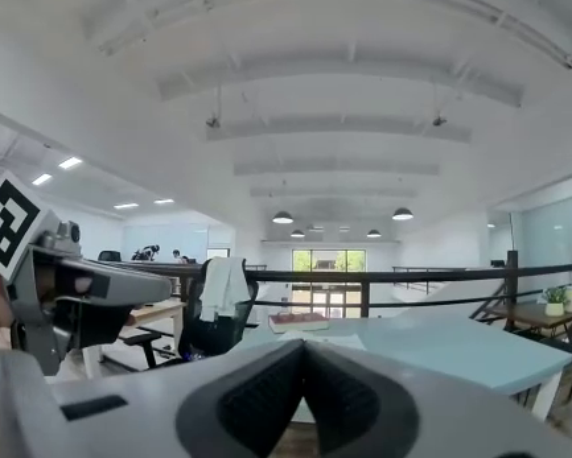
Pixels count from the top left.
<question>Point [226, 99] and point [222, 170]: which of them is farther from the lens?</question>
<answer>Point [222, 170]</answer>
<question>Say whether point [148, 106] is located less than 1 m from the camera that shot this.</question>
<answer>No</answer>
<question>the depth at point [296, 176], in m? Round it.</question>
<answer>About 5.5 m</answer>
<question>Find how much deeper point [291, 186] is than point [218, 184] in this image. Report lengths in m. Round it.</question>
<answer>About 1.0 m</answer>
